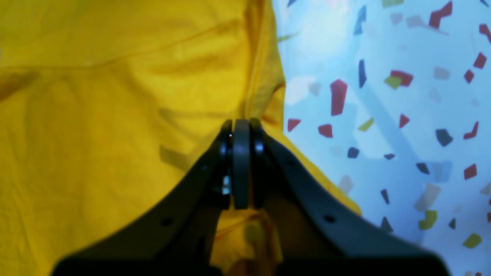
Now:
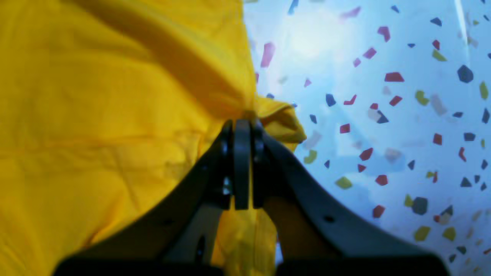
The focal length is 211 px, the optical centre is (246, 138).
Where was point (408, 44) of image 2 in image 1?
out of view
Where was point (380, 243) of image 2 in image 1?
on the gripper
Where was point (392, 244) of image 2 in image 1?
on the gripper
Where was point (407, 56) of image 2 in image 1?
out of view
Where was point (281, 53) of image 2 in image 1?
[349, 95]
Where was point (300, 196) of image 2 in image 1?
on the gripper
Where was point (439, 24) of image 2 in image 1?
out of view
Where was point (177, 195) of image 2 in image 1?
on the gripper
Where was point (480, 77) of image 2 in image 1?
out of view
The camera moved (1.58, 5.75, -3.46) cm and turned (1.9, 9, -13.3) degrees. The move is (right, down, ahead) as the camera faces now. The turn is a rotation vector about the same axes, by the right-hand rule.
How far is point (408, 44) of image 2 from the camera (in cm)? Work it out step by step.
Same point in image 1: out of view, so can't triangulate
Depth by eye ≈ 16.6 cm
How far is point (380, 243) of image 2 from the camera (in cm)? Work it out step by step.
Same point in image 1: it moves with the camera, so can't triangulate
Depth by eye ≈ 4.8 cm
